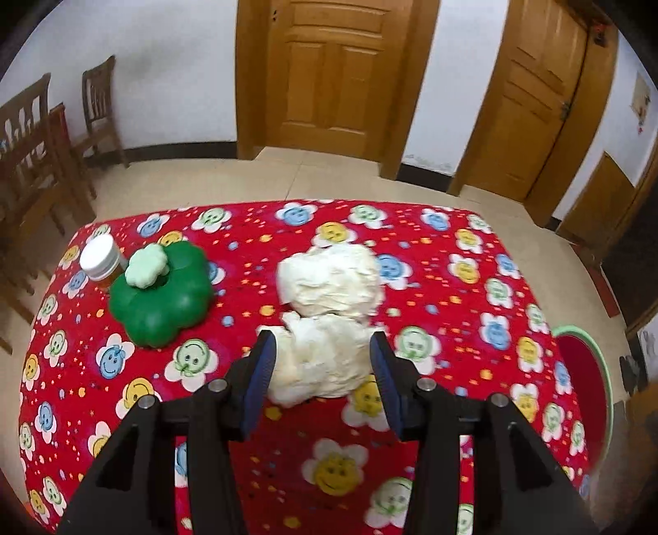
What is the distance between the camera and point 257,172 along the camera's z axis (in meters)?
1.333

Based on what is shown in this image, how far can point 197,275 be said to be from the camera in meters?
0.170

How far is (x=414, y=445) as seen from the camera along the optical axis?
0.126 meters

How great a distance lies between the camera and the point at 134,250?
201 mm

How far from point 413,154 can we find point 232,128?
1.071 m

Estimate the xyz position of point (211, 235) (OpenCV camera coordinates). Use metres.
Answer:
(-0.108, -0.035, 0.221)

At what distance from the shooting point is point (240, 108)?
1.146 metres

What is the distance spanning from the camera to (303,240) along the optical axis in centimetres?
22.6

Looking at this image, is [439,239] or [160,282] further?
[439,239]

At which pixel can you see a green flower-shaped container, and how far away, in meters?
[162,296], 0.151 meters

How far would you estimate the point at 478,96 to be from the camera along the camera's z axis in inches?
35.92

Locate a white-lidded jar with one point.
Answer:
(100, 257)

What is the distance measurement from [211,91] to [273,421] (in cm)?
157.3

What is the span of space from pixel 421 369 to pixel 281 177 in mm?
1338

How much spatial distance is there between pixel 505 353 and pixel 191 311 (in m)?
0.253

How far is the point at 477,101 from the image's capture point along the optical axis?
93.9 cm

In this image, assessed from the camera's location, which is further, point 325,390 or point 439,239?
point 439,239

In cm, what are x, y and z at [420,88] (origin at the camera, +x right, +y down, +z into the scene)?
(47.8, -92.6, 96.6)

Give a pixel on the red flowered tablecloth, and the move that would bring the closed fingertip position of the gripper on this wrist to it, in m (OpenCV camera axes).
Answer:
[473,312], offset (0.131, 0.001, 0.065)

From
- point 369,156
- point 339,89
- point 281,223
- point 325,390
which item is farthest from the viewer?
point 369,156
